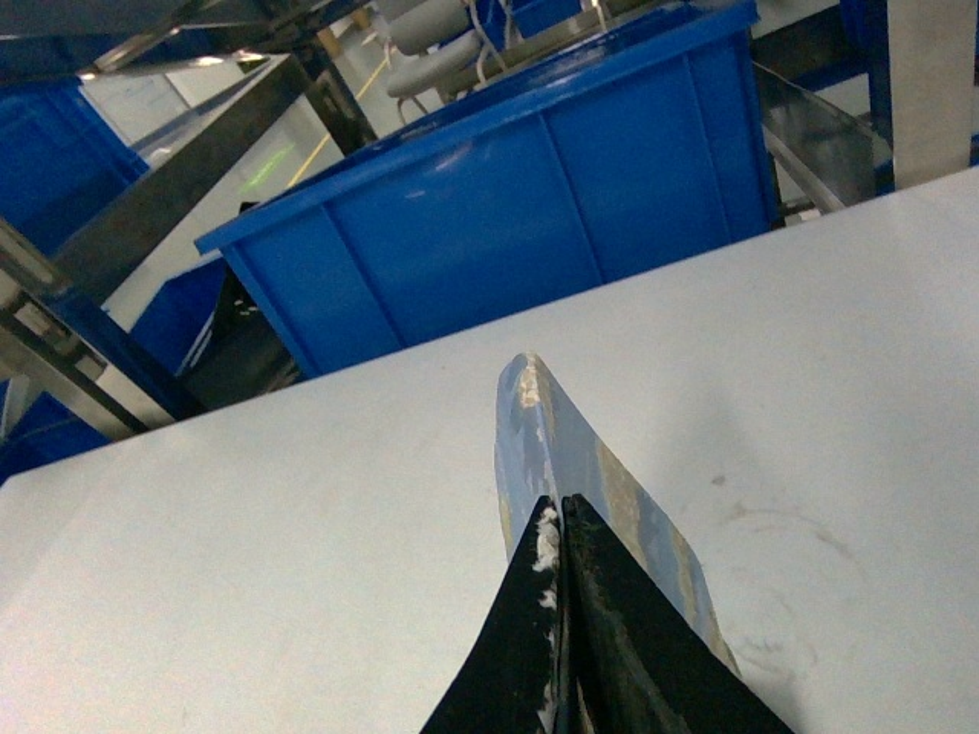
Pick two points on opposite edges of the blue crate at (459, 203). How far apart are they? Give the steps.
Physical span ≈ 44.0 cm
Opposite edges: (239, 277), (756, 105)
Span in pixels = √((756 − 239)² + (277 − 105)²) = 545 px
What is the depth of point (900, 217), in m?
0.357
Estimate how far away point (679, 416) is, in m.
0.326
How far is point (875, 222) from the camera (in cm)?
36.3
